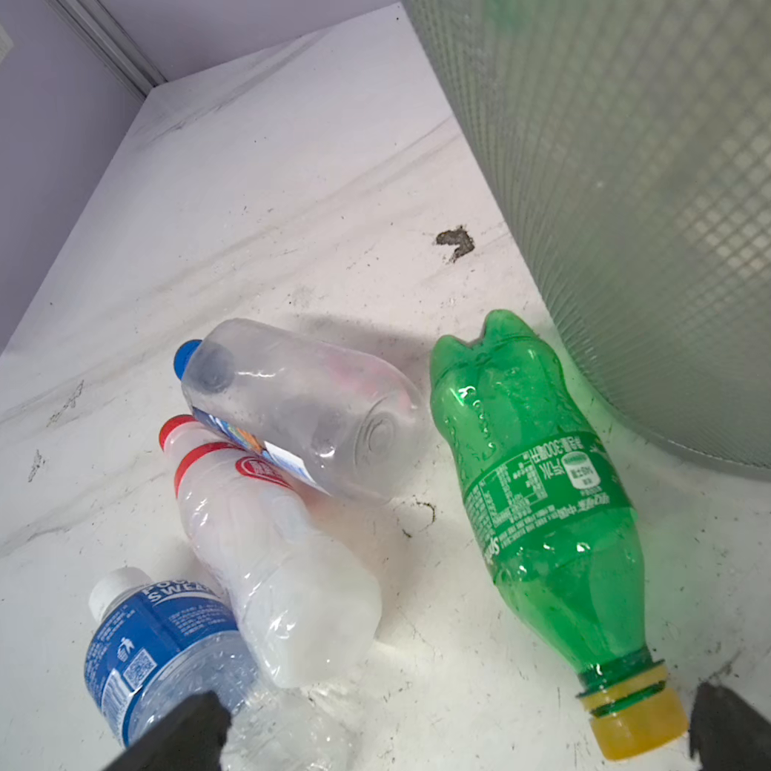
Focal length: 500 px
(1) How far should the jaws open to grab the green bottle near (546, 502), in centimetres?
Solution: 5 cm, roughly.
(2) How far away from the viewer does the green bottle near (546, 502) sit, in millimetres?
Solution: The green bottle near (546, 502) sits about 172 mm away.
